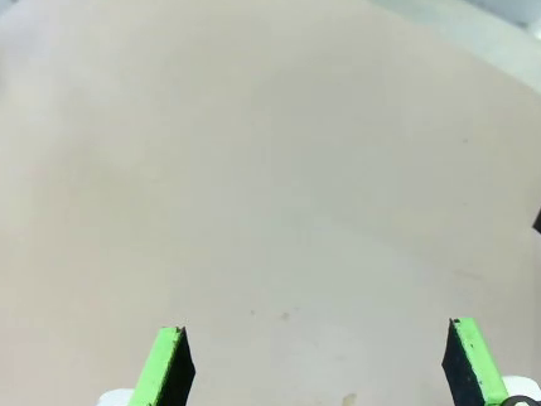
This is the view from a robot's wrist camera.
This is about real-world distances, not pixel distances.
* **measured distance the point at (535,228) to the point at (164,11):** 53.4 centimetres
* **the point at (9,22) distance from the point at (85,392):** 77.0 centimetres
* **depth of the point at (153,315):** 36.2 centimetres
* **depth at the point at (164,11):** 59.4 centimetres
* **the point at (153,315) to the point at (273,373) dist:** 11.4 centimetres
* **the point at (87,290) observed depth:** 39.2 centimetres
